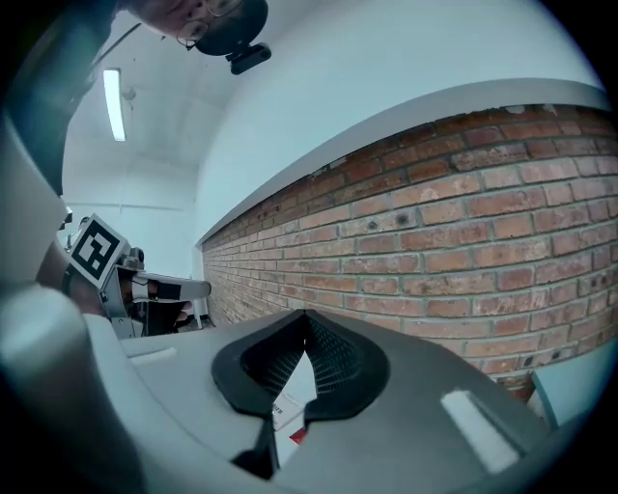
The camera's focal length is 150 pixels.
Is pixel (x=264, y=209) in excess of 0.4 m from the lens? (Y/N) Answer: Y
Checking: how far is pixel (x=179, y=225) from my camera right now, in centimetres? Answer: 218.5 cm
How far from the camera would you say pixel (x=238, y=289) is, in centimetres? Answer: 107.3 cm
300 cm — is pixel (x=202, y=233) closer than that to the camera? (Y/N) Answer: Y
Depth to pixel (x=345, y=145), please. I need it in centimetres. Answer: 35.6 cm
